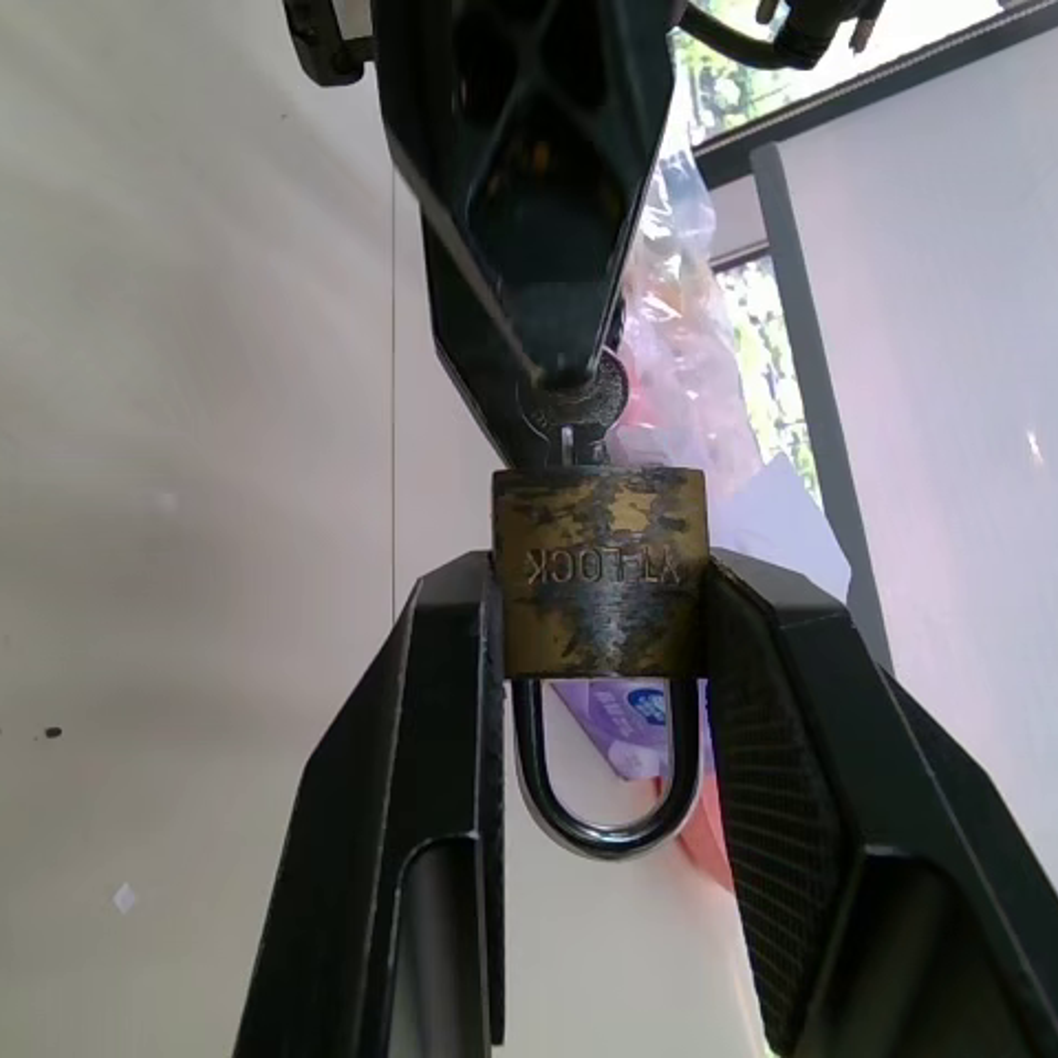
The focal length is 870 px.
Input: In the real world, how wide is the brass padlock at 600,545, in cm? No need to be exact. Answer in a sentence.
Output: Edge to edge, the brass padlock at 600,545 spans 2 centimeters.
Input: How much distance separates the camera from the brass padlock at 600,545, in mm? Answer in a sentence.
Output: Measured from the camera, the brass padlock at 600,545 is 98 millimeters away.
